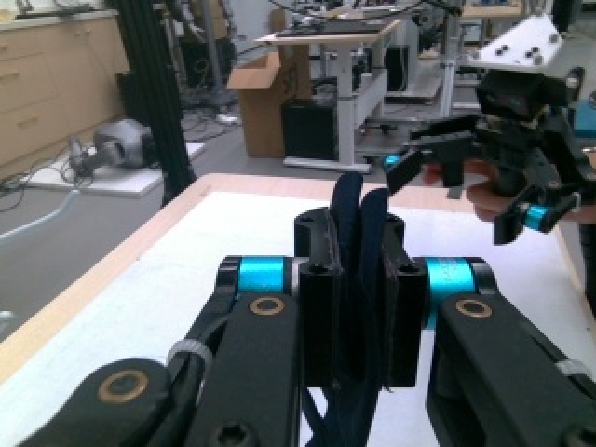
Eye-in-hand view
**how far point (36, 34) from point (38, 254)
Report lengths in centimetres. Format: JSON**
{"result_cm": 159.3}

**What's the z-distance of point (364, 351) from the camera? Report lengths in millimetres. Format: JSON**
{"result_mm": 87}

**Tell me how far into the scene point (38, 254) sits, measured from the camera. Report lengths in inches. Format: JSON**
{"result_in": 69.2}

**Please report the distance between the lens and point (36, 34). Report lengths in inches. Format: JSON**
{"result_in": 99.2}

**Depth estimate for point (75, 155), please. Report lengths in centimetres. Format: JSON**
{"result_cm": 238.0}

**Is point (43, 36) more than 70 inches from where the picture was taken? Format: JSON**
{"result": true}

